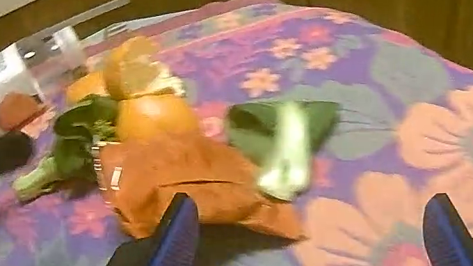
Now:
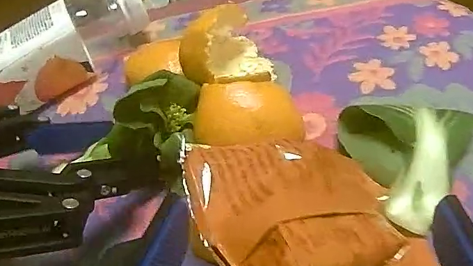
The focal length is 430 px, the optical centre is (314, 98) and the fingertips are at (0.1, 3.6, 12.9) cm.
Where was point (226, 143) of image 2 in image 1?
[138, 144]
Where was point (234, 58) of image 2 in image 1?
[152, 80]
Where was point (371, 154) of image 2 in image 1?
[249, 142]
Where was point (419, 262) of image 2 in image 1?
[280, 219]
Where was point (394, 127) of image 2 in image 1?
[262, 118]
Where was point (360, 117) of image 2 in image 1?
[240, 114]
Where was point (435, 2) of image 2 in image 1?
[323, 13]
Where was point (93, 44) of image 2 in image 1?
[43, 80]
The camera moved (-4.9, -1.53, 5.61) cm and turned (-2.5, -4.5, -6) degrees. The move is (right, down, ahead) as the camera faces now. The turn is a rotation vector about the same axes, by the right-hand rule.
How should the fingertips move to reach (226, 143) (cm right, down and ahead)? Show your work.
Match in image 1: (138, 144)
Lens distortion: too large to triangulate
Depth ≈ 20.8 cm
Right of the camera = (x − centre x) × depth ÷ focal length = (226 − 314) × 20.8 ÷ 430 = -4.3 cm
Down from the camera = (y − centre y) × depth ÷ focal length = (143 − 98) × 20.8 ÷ 430 = 2.2 cm
From the fingertips = (right, down, depth) − fingertips = (-4.3, 2.2, 20.8) − (0.1, 3.6, 12.9) = (-4.4, -1.4, 7.9) cm
If I closed now, would that point be between the fingertips? no
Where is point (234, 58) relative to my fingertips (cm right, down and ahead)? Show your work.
Match in image 1: (152, 80)
Lens distortion: too large to triangulate
Depth ≈ 24.8 cm
Right of the camera = (x − centre x) × depth ÷ focal length = (234 − 314) × 24.8 ÷ 430 = -4.6 cm
Down from the camera = (y − centre y) × depth ÷ focal length = (58 − 98) × 24.8 ÷ 430 = -2.3 cm
From the fingertips = (right, down, depth) − fingertips = (-4.6, -2.3, 24.8) − (0.1, 3.6, 12.9) = (-4.7, -5.9, 11.9) cm
If I closed now, would that point be between the fingertips? no
